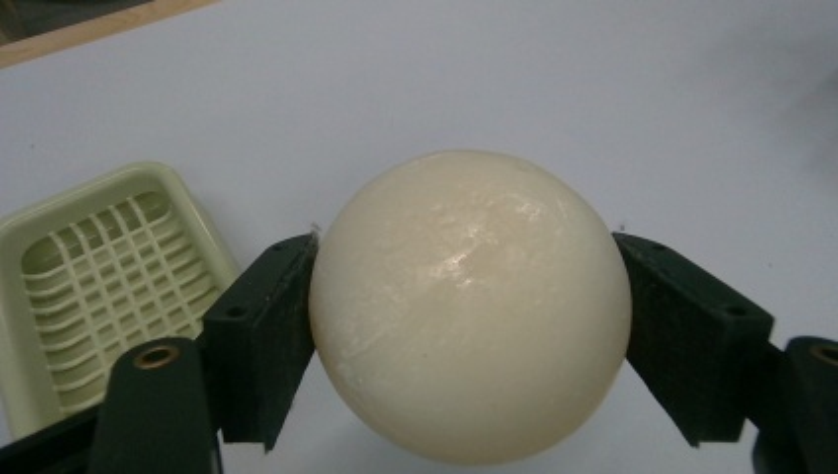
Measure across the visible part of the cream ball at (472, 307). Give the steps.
Real size ≈ 6.1 cm
Edge pixels: (311, 307), (629, 307)
Apparent size = 629 - 311 = 318 px
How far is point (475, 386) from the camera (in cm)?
7.0
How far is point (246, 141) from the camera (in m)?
0.26
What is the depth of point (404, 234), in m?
0.08
